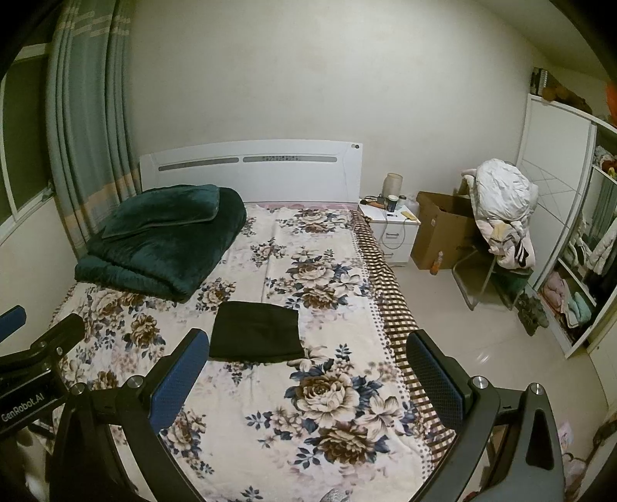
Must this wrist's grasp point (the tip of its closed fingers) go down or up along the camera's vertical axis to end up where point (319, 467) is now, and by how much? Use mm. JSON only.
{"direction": "down", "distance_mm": 517}

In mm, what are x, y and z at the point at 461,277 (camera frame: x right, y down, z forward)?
(1463, 141, 1930)

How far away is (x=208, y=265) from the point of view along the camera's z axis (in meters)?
1.061

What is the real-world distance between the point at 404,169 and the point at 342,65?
3.330 feet

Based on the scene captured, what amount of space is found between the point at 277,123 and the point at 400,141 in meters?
0.992

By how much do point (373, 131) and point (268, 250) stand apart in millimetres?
1250

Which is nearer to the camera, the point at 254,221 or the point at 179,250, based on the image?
the point at 179,250

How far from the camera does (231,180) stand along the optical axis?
171.6cm

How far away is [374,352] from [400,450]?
365 millimetres

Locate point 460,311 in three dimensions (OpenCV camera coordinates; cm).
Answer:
(126.0, 40.0, 165.7)

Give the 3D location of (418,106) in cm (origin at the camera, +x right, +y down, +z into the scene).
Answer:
(89.1, -126.1, 147.3)

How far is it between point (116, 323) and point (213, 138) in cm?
146.6

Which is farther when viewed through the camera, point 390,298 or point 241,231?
point 241,231

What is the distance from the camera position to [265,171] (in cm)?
170.5

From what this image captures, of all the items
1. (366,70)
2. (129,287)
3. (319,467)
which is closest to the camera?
(319,467)

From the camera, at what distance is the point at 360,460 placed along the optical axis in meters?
0.481

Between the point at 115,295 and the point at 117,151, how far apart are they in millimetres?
1248

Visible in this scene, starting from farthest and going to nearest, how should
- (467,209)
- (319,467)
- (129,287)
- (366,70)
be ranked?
(467,209), (366,70), (129,287), (319,467)

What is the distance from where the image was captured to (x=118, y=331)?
0.727 meters

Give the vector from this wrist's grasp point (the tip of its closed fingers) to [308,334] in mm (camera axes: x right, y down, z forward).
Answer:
(2, 220, 704)

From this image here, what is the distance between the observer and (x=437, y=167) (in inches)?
71.36

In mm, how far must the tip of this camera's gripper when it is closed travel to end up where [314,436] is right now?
618

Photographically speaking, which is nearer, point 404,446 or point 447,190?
point 404,446

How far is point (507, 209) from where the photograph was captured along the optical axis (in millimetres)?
1248

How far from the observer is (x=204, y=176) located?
1.675m

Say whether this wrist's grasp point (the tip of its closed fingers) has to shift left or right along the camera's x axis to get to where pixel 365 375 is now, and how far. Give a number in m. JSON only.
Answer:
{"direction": "right", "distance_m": 0.187}

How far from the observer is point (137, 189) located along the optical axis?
166.2cm
